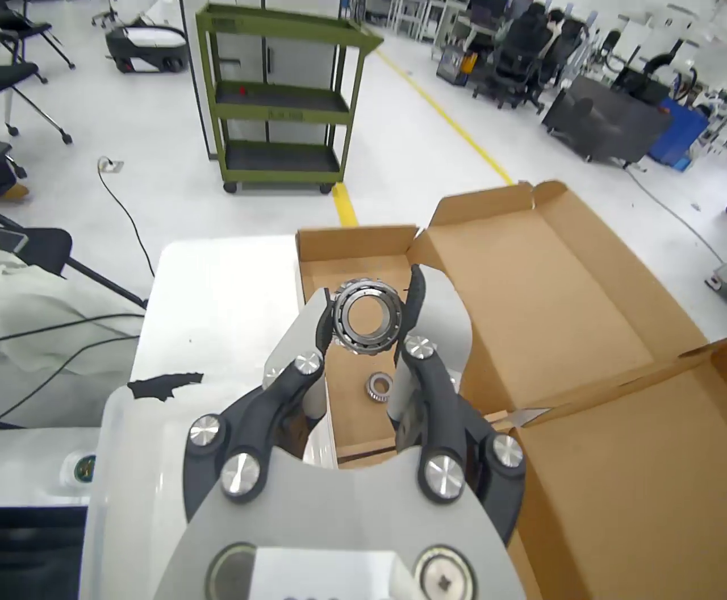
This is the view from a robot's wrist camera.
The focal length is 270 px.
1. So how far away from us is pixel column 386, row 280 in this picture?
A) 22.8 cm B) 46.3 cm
B) 46.3 cm
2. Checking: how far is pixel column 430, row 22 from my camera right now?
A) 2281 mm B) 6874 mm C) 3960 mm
C) 3960 mm
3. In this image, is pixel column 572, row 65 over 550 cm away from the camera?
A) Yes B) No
B) No
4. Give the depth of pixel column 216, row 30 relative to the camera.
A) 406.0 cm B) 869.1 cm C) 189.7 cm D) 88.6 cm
D) 88.6 cm
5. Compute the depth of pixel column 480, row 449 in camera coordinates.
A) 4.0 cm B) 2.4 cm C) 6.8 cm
C) 6.8 cm
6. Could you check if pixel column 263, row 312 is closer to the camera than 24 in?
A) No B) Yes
B) Yes
